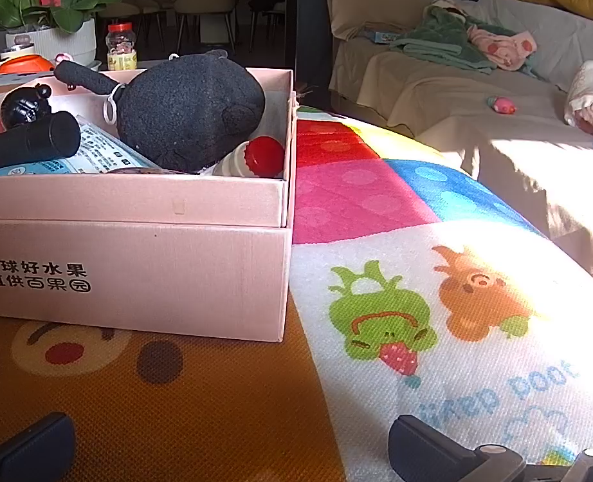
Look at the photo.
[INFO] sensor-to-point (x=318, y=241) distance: 0.252 m.
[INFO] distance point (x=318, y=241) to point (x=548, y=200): 0.530 m.
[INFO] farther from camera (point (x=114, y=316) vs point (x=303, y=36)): Point (x=303, y=36).
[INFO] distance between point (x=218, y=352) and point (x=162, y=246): 0.046 m.
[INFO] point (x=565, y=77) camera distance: 1.324 m.
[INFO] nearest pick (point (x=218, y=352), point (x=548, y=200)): Point (x=218, y=352).
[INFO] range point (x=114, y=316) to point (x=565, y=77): 1.599 m.
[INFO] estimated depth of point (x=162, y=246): 0.162 m.
